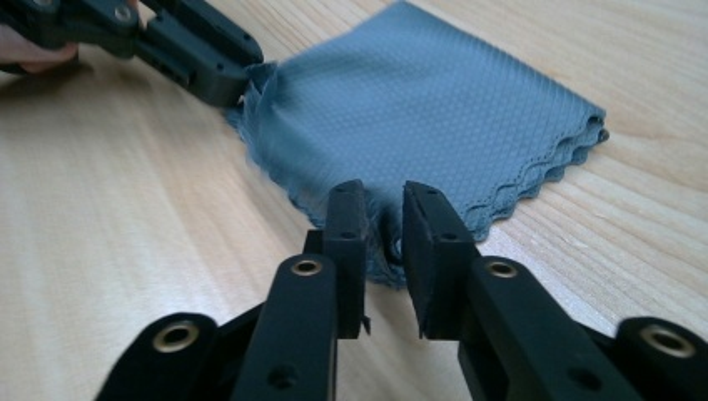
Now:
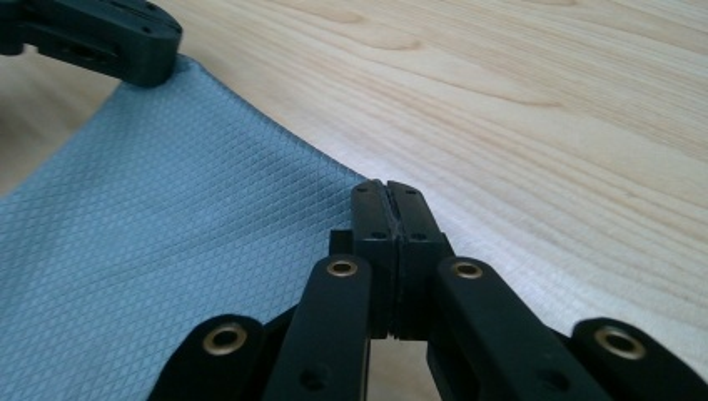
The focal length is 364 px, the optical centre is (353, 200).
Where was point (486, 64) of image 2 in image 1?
out of view
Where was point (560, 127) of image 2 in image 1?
out of view
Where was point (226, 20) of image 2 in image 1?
out of view
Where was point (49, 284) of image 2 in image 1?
[370, 79]
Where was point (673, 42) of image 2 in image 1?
out of view
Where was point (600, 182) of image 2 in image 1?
out of view
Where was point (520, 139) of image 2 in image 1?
out of view
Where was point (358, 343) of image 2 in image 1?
on the gripper
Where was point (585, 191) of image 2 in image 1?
out of view
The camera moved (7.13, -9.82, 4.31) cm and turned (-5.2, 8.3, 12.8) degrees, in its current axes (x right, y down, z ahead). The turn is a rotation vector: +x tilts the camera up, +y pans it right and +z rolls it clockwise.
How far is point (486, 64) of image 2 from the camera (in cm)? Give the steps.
Match in image 1: out of view, so can't triangulate
Depth ≈ 15.6 cm
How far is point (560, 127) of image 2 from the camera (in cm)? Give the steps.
Match in image 1: out of view, so can't triangulate
Depth ≈ 13.9 cm
